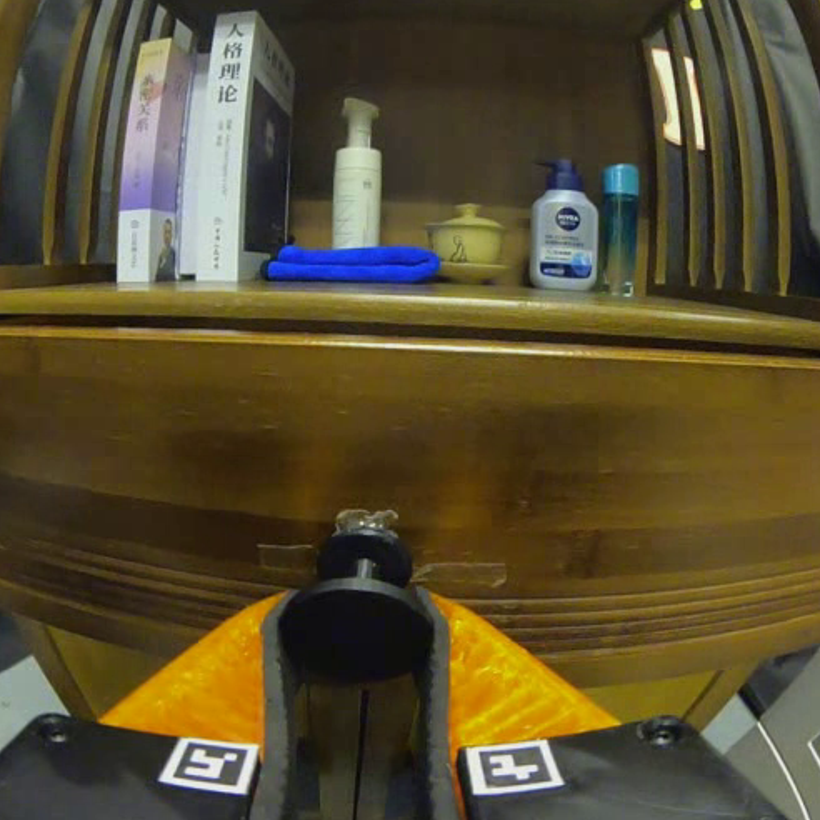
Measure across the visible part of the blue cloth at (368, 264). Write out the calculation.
True size ≈ 13.2 cm
Opposite edges: (269, 264), (439, 264)
Size in pixels = 439 - 269 = 170 px
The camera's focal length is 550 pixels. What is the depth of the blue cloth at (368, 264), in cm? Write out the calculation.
Distance = focal length × true size / size in pixels = 550 × 13.2 / 170 = 42.7 cm
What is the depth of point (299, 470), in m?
0.152
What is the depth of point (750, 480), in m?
0.140
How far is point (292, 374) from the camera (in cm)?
14.5
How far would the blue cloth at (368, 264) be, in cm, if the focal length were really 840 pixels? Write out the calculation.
Distance = focal length × true size / size in pixels = 840 × 13.2 / 170 = 65.2 cm
